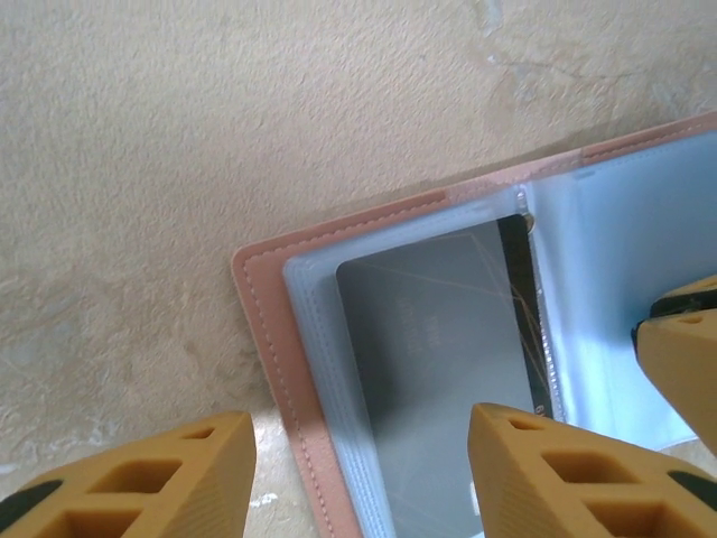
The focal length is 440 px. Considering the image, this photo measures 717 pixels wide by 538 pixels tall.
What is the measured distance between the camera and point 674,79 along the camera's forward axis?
0.451 feet

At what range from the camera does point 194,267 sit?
4.13 inches

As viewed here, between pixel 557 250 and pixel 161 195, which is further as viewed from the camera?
pixel 557 250

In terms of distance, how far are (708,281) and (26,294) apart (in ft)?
0.583

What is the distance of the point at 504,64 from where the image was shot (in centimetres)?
12.0

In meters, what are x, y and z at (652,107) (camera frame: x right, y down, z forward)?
(0.095, -0.050, 0.137)

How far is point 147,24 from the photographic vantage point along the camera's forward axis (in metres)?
0.095

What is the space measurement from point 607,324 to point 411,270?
67 millimetres

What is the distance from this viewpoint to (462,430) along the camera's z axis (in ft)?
0.415

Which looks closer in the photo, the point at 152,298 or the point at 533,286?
the point at 152,298

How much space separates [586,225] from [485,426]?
0.245ft

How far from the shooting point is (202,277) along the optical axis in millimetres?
106

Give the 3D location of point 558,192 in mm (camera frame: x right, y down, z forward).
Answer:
(59, -21, 125)

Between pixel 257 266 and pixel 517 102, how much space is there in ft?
0.280

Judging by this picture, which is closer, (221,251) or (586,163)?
(221,251)

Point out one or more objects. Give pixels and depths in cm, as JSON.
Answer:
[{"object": "grey credit card", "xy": [437, 370], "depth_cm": 12.3}]

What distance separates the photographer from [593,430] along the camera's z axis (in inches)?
5.48

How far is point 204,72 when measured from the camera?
0.100m
